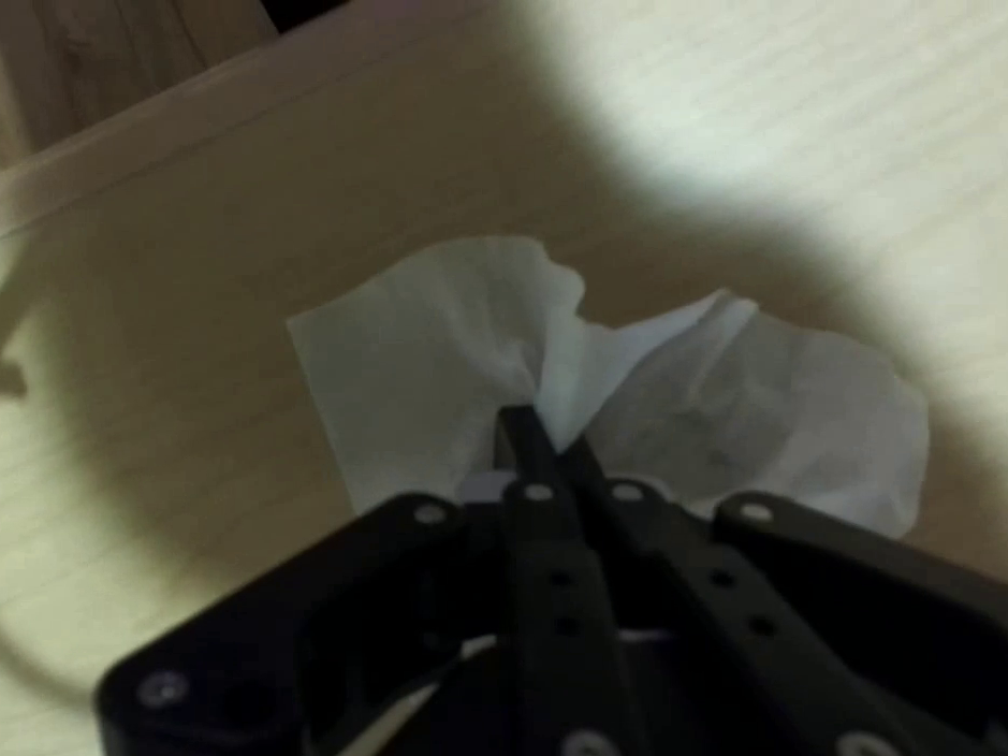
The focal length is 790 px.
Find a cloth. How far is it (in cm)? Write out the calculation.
Location: (407, 366)
Edge pixels: (302, 369), (923, 396)
Size in the image = √((923 − 302)² + (396 − 369)²) = 622 px
Actual size ≈ 13.4 cm
Depth = focal length × actual size / size in the image = 790 × 13.4 / 622 = 17.0 cm
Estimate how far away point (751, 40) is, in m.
0.179
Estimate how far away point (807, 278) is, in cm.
17.1
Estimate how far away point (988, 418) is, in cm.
16.2
